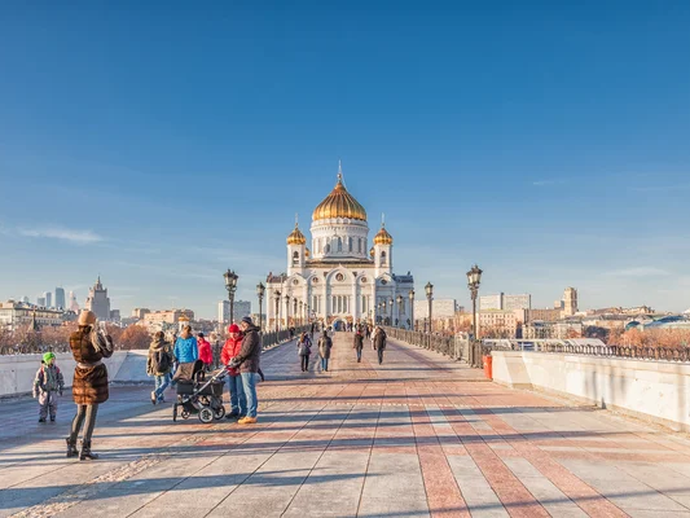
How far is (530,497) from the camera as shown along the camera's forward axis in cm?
653

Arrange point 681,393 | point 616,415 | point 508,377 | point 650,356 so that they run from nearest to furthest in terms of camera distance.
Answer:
point 681,393
point 616,415
point 650,356
point 508,377

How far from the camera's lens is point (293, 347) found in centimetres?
4519

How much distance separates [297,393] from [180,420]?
5199mm

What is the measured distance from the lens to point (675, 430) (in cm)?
1063

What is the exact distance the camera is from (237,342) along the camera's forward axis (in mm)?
12262

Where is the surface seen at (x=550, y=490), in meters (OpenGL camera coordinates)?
(1.99, -2.24, -6.85)

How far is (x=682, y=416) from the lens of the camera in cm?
1050

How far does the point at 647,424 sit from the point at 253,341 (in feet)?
21.3

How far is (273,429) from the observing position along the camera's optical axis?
1054cm

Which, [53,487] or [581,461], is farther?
[581,461]

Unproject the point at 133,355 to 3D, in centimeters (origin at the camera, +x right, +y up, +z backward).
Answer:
(-621, -284, -2057)

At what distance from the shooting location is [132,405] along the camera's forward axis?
1384cm

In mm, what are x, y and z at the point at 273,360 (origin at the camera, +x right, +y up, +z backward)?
(-3172, -4531, -31256)

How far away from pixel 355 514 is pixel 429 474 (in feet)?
5.82

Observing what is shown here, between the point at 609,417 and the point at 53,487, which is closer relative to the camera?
the point at 53,487

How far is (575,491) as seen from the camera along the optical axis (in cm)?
681

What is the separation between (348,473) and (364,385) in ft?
37.0

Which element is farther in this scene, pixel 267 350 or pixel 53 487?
pixel 267 350

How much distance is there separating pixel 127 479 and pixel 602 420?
8201 mm

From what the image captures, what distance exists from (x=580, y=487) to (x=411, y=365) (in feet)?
66.0

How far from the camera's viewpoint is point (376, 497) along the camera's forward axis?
6385 mm

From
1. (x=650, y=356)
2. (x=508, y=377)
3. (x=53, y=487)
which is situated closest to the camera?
(x=53, y=487)
